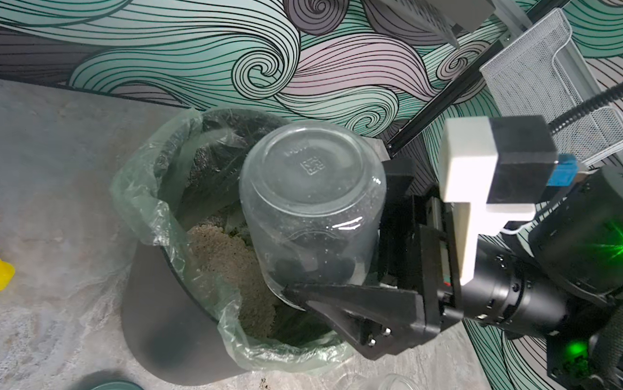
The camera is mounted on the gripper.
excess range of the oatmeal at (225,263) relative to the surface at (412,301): 22.4 centimetres
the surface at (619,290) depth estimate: 17.5 centimetres
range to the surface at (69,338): 33.9 centimetres
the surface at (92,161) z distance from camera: 44.8 centimetres
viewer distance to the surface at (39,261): 36.2 centimetres
